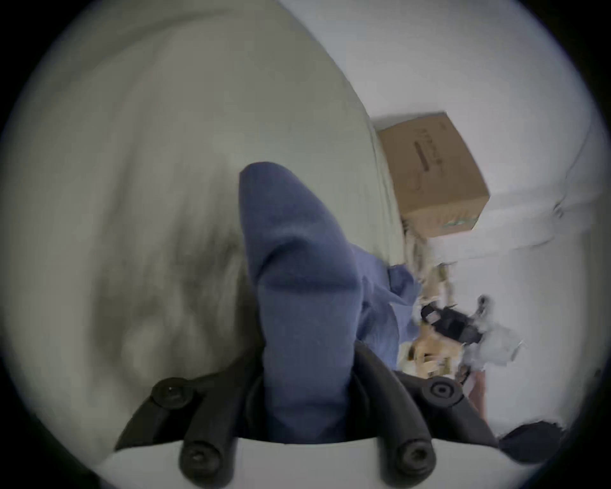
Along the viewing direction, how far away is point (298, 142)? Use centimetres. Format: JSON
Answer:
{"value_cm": 14.4}
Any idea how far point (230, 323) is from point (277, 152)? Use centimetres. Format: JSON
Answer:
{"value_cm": 11.5}
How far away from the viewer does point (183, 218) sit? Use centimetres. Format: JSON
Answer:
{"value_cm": 6.5}
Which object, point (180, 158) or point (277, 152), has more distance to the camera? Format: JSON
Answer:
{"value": "point (277, 152)"}
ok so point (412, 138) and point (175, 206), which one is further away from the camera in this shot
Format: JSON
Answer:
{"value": "point (412, 138)"}
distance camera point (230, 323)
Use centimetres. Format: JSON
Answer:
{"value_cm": 7.5}
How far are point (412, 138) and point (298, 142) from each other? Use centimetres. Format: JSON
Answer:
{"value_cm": 106.6}
